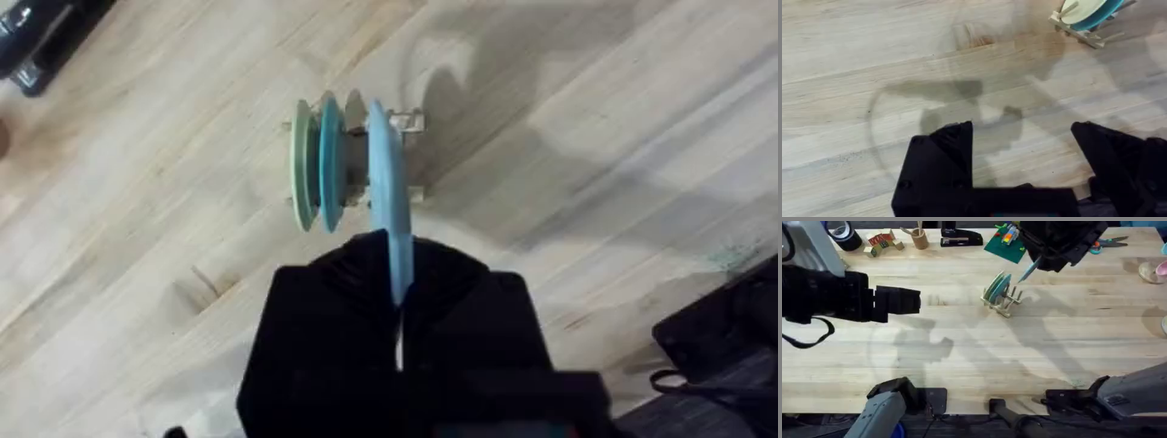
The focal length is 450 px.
Tell me if point (x=137, y=89) is beyond 20 cm from the camera. True or false?
True.

Say the depth of the teal plate @ (x=328, y=158). Give it in centimetres.
33.5 cm.

How far off is point (x=608, y=306) from whoever took this picture? Give it in centimetres.
44.1 cm.

How far is point (x=676, y=34) away from the teal plate @ (x=328, y=158)? Give it in centimetres.
31.6 cm.

Is point (x=676, y=34) nearer the camera than point (x=88, y=345), or is it the reverse?
Point (x=676, y=34).

Could you estimate how far point (x=507, y=154) is from the camera? Give it in centimetres.
42.4 cm.

Looking at this photo, what's the depth of point (x=251, y=148)? Give it in centimetres.
46.1 cm.

Find the distance between point (x=572, y=37) and the camera. Give it in centimetres.
39.4 cm.

